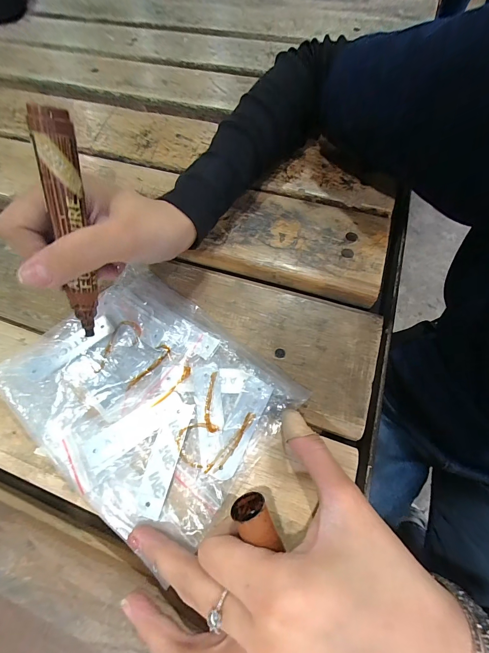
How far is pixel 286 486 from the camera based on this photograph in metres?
0.172

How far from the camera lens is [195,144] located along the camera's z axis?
0.317 m

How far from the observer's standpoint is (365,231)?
0.822 feet

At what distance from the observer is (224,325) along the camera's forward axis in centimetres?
22.6

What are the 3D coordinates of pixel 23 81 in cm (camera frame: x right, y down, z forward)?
(-30.3, -33.5, 39.8)

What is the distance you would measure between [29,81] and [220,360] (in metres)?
0.489

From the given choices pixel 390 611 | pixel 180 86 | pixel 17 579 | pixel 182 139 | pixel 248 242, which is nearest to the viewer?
pixel 390 611

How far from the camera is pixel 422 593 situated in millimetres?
125

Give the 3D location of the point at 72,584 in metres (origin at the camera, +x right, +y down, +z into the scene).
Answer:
(-0.093, 0.139, 0.156)

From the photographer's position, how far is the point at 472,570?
311 millimetres

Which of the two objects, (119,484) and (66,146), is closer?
(66,146)

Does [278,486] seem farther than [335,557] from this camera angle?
Yes

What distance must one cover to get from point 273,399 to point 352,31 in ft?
1.858

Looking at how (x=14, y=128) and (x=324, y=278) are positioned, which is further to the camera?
(x=14, y=128)

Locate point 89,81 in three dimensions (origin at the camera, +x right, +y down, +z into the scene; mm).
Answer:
(-207, -326, 388)

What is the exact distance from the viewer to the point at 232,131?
23.2 cm

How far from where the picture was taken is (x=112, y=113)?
0.352 metres

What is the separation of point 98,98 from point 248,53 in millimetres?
220

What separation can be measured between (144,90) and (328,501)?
18.63 inches

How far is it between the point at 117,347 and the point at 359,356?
0.576 ft

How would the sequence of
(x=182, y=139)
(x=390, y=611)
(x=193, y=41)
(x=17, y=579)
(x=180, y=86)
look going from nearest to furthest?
(x=390, y=611), (x=17, y=579), (x=182, y=139), (x=180, y=86), (x=193, y=41)

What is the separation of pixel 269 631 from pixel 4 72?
2.157 ft

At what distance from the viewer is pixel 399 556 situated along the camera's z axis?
134 millimetres
